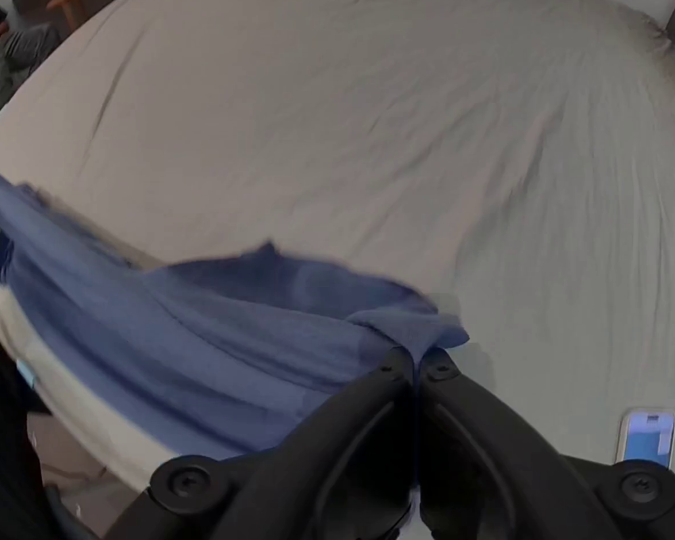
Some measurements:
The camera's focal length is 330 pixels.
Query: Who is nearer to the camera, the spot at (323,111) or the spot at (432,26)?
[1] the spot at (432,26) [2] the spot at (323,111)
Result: [2]
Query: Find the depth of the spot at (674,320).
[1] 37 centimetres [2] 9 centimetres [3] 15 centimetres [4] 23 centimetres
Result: [4]
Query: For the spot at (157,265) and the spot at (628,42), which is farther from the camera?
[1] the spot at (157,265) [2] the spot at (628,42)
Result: [2]
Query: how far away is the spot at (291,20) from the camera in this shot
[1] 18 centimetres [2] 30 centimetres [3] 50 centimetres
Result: [3]
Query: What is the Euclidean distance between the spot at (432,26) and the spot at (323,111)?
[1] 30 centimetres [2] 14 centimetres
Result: [1]
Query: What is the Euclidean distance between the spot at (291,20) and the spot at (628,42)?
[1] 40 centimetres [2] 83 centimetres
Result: [2]
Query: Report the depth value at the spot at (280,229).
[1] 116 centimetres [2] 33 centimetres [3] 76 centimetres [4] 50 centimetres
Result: [2]
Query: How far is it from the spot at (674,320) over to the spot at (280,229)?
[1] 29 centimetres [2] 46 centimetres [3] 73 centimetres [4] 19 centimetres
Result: [2]
